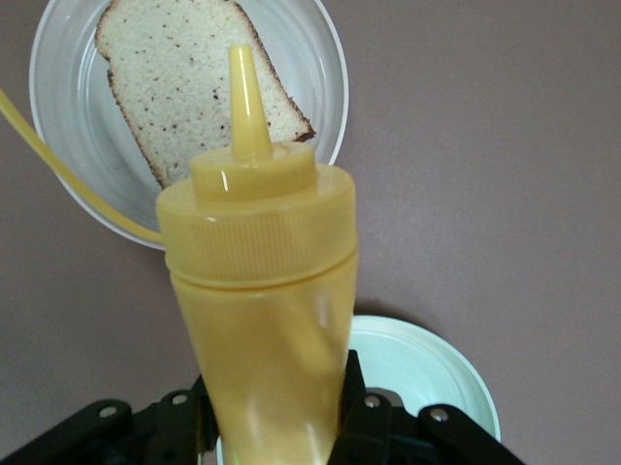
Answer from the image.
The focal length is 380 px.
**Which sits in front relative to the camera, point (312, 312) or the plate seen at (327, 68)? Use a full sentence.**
Looking at point (312, 312) and the plate seen at (327, 68), the camera sits closer to point (312, 312).

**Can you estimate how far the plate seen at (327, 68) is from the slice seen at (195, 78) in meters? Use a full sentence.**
distance from the slice seen at (195, 78) to the plate seen at (327, 68) is roughly 0.086 m

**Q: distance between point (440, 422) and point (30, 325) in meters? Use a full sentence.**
distance from point (440, 422) to point (30, 325) is roughly 0.300 m

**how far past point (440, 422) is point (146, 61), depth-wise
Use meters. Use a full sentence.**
From the viewpoint, point (146, 61) is farther than point (440, 422) by approximately 0.138 m.

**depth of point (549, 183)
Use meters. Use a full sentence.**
The camera sees point (549, 183) at a depth of 0.270 m.

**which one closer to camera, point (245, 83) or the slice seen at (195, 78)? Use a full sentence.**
Between the slice seen at (195, 78) and point (245, 83), the nearer to the camera turns out to be point (245, 83).

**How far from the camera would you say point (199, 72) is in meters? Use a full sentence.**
The camera's distance to point (199, 72) comes out to 0.242 m.

